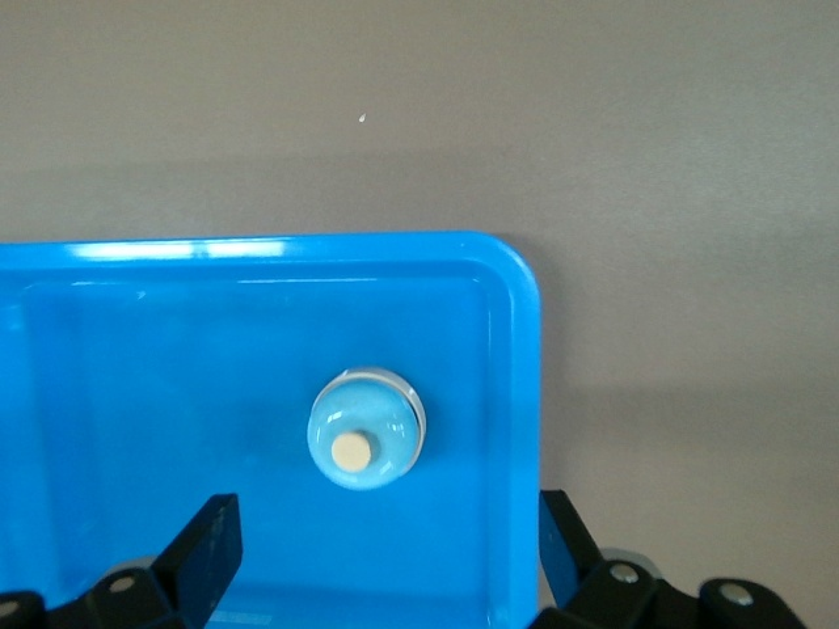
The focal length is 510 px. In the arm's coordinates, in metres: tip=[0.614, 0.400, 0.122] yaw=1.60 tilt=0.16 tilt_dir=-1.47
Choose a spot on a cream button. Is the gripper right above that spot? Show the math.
Cream button: pixel (350, 446)
Going straight down, the gripper lands at: (434, 396)
Offset right in the image ≈ -0.035 m
Offset up in the image ≈ -0.013 m
Image right, in the arm's axes = (cos(yaw), sin(yaw)) = (cos(1.60), sin(1.60)) = (-0.029, 1.000)
Image up, in the arm's axes = (-sin(yaw), cos(yaw)) = (-1.000, -0.029)
Move = offset right × image right + offset up × image up = -0.035 × (-0.029, 1.000) + (-0.013) × (-1.000, -0.029) = (0.014, -0.035) m
New position = tip + move = (0.614, 0.400) + (0.014, -0.035) = (0.628, 0.365) m
Length of the move = √(0.014² + (-0.035)²) = 0.038 m
Lined up (within 0.02 m)? 0.038 ≥ 0.02, so no
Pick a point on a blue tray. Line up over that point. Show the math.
Blue tray: pixel (167, 363)
Going straight down, the gripper lands at: (434, 396)
Offset right in the image ≈ -0.159 m
Offset up in the image ≈ 0.017 m
Image right, in the arm's axes = (cos(yaw), sin(yaw)) = (cos(1.60), sin(1.60)) = (-0.029, 1.000)
Image up, in the arm's axes = (-sin(yaw), cos(yaw)) = (-1.000, -0.029)
Move = offset right × image right + offset up × image up = -0.159 × (-0.029, 1.000) + 0.017 × (-1.000, -0.029) = (-0.012, -0.159) m
New position = tip + move = (0.614, 0.400) + (-0.012, -0.159) = (0.602, 0.241) m
Length of the move = √((-0.012)² + (-0.159)²) = 0.159 m
Lined up before moving (within 0.02 m)? 0.159 ≥ 0.02, so no
